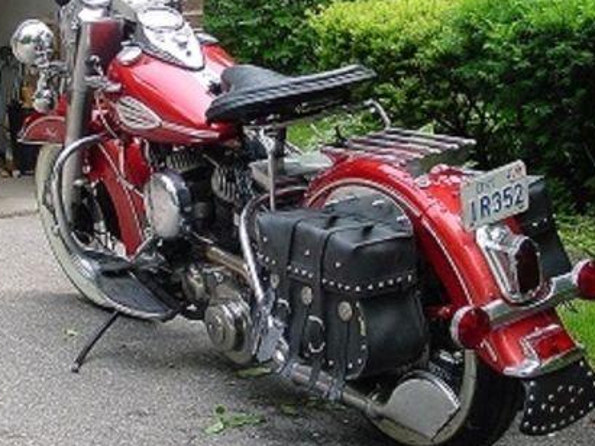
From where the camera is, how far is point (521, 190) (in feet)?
12.9

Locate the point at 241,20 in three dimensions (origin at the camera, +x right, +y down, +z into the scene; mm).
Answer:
(-356, -1280, 9615)

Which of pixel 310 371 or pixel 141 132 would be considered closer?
pixel 310 371

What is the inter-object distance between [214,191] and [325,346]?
3.05 ft

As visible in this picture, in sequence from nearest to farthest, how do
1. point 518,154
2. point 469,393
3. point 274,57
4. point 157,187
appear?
point 469,393
point 157,187
point 518,154
point 274,57

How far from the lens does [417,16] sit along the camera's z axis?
7632 mm

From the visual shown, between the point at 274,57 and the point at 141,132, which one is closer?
the point at 141,132

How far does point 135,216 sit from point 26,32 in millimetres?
799

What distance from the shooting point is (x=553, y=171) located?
698cm

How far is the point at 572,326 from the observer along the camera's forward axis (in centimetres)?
539

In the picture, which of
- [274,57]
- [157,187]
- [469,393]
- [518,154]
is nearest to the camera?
[469,393]

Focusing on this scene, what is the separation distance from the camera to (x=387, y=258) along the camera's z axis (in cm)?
388

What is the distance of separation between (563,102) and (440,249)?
2.83m

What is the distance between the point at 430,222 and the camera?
394 centimetres

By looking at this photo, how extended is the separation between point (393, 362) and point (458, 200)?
452mm

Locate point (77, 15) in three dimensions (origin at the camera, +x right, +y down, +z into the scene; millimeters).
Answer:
(-759, -717, 5201)

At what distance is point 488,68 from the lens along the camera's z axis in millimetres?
6801

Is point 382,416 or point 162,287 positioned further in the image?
point 162,287

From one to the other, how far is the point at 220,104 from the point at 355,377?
3.05 feet

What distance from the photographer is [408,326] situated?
3.90m

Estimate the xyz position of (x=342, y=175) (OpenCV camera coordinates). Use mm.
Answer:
(124, -131, 4245)

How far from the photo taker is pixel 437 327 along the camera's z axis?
409 cm

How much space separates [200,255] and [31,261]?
1.93m
